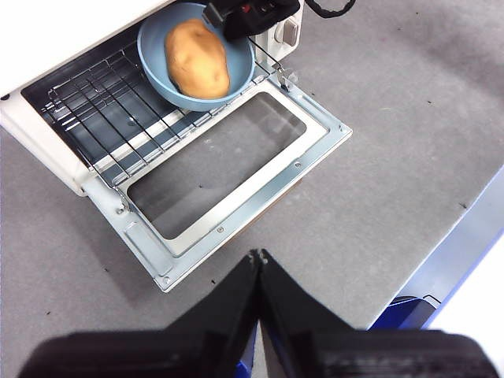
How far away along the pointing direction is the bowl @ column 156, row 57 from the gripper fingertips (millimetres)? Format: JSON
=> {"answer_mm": 338}
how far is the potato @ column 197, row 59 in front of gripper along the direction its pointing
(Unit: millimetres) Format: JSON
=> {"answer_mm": 309}
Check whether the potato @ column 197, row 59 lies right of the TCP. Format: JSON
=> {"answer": false}
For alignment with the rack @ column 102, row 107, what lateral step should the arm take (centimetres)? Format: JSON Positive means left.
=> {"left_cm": 21.0}
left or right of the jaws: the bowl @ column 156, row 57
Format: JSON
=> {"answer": "left"}
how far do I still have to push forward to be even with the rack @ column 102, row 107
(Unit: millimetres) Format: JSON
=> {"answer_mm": 389}
